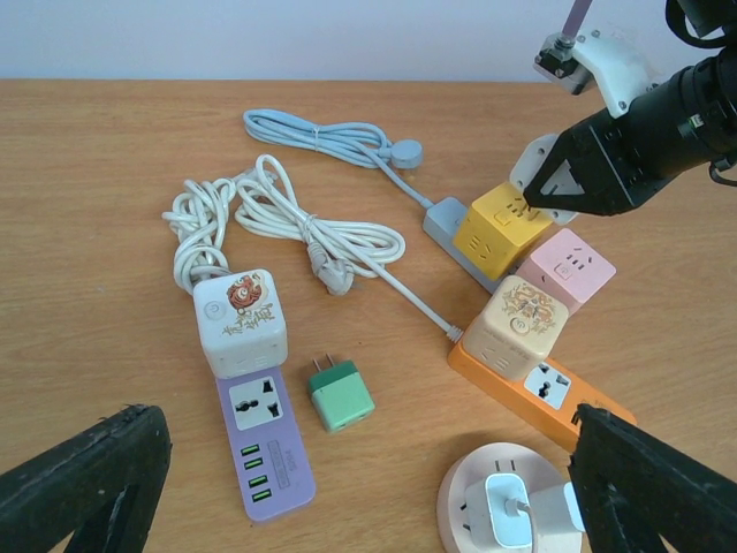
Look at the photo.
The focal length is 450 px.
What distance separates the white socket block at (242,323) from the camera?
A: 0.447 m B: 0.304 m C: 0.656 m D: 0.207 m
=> B
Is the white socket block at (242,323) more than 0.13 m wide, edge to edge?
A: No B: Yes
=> A
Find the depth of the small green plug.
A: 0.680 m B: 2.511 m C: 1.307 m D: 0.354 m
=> D
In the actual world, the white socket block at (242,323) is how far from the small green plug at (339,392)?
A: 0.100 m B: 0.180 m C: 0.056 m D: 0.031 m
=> A
